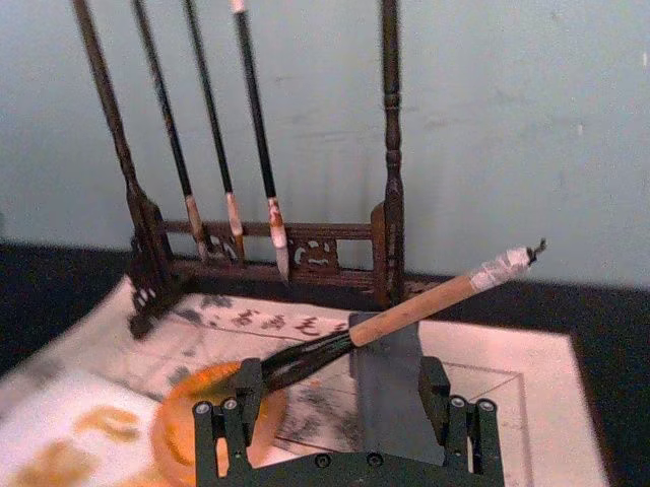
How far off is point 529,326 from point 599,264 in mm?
112

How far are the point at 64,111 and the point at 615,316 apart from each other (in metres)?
0.687

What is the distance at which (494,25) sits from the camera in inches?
13.09

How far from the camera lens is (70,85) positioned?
517mm

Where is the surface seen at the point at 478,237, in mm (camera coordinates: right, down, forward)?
(165, -6, 422)

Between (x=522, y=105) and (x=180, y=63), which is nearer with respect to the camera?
(x=522, y=105)

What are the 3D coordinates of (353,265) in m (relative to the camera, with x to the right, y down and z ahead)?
(0.038, 0.026, 0.484)

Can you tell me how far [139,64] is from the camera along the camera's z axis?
46.5 centimetres

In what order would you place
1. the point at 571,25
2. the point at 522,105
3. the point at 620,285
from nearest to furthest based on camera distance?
the point at 571,25 < the point at 522,105 < the point at 620,285

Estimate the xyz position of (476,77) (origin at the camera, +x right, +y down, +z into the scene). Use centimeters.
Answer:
(13.7, -14.9, 35.5)

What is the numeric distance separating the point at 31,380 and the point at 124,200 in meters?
0.285

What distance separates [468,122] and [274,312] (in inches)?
10.50

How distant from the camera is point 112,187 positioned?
0.572 metres

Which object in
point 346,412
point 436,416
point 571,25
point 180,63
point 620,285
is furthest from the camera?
point 180,63

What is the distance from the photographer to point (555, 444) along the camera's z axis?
251 millimetres

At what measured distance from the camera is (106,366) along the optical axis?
14.62 inches

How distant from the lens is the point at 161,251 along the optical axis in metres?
0.403

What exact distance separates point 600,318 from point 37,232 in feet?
2.680

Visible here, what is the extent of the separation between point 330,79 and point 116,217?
0.396 metres

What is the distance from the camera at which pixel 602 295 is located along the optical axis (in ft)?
1.253

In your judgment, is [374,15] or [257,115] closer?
[257,115]

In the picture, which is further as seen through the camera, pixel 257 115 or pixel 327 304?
pixel 327 304

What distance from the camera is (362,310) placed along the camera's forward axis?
0.401 m
